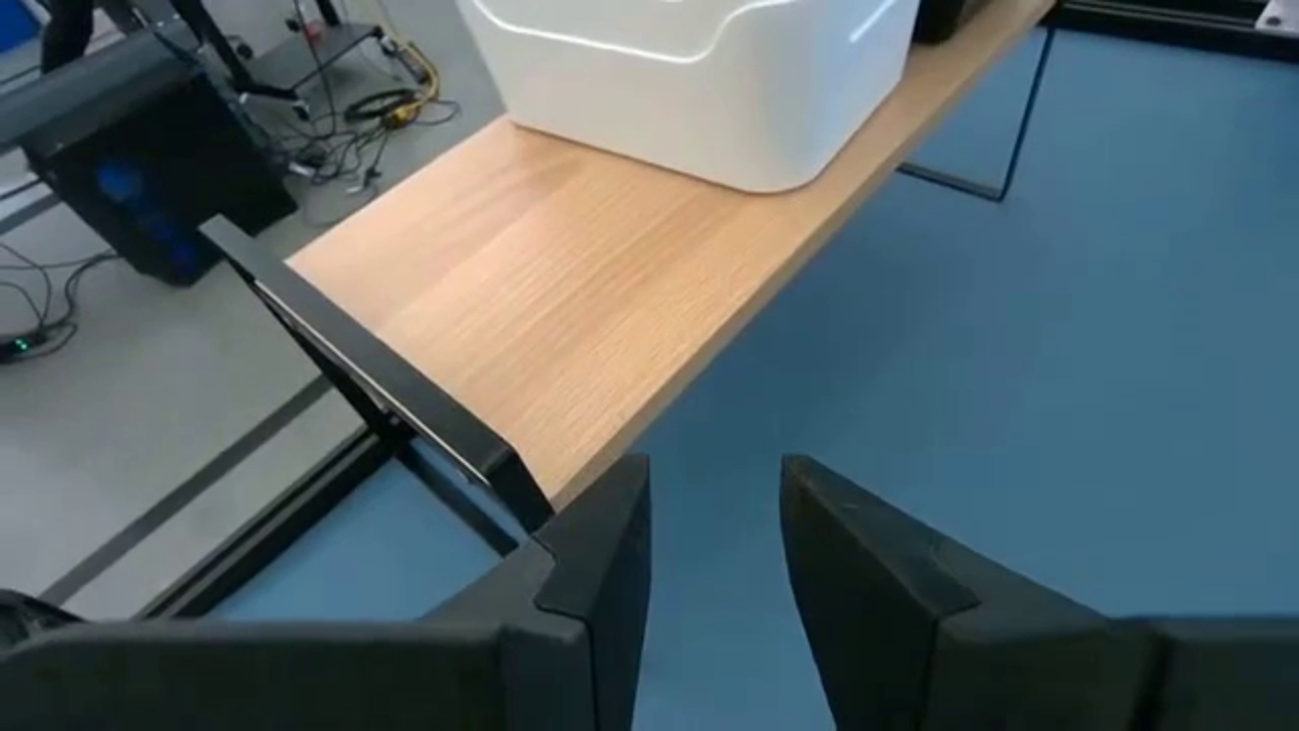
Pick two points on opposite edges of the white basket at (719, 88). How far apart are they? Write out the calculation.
Real size: about 18.2 cm
Edge pixels: (502, 96), (883, 96)
Size in pixels = 883 - 502 = 381 px
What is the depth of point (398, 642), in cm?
3.5
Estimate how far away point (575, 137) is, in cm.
32.5
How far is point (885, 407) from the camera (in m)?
0.376
